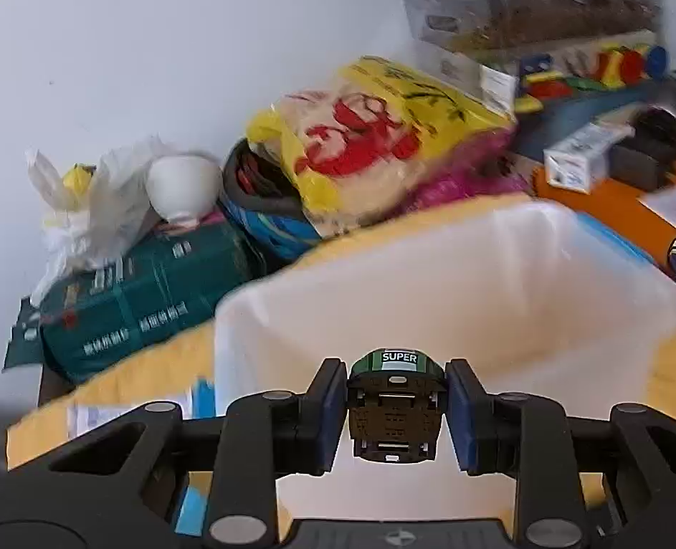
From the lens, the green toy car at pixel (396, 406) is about 13.0 centimeters away.
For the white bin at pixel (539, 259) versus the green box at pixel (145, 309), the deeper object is the green box.
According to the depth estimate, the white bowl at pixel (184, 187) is 59.3 centimeters from the camera.
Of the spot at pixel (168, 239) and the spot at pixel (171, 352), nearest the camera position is the spot at pixel (171, 352).
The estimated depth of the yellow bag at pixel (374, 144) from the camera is 52.0 centimeters.
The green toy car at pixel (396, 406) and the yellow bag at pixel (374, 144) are 42.3 centimeters apart.
